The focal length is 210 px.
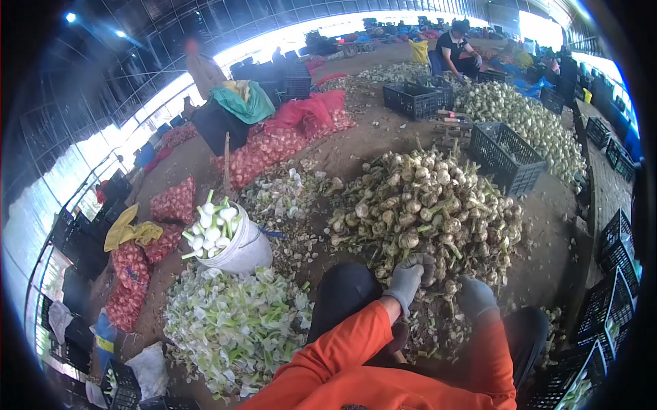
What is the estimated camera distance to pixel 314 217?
3.940 feet

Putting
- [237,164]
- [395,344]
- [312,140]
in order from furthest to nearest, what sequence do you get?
[312,140] > [237,164] > [395,344]

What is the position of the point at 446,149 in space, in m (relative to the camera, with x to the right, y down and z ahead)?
(0.827, -0.429, 1.237)

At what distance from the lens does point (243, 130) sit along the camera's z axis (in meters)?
1.634

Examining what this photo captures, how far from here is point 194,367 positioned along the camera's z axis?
763mm

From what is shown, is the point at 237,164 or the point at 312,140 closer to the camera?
the point at 237,164

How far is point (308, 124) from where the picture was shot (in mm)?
1725

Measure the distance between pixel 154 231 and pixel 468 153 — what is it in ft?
8.057

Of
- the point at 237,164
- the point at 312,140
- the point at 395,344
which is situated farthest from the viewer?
the point at 312,140

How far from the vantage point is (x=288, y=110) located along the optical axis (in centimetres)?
148.5

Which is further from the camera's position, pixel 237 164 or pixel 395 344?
pixel 237 164

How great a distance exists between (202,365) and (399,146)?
6.004 ft

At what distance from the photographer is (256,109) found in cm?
159.6

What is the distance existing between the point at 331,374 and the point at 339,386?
4.30 inches

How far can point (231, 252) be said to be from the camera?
759 mm

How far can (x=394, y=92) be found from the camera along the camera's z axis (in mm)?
1750

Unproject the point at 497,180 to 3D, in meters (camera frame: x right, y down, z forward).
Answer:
(0.989, -0.185, 0.912)

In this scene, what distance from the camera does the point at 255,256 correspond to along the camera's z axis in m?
0.906

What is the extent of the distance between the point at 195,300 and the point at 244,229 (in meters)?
0.404

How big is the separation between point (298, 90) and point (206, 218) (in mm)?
1436

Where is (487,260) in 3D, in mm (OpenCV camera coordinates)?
(606, 179, 604)

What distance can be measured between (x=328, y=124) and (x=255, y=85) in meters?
0.723
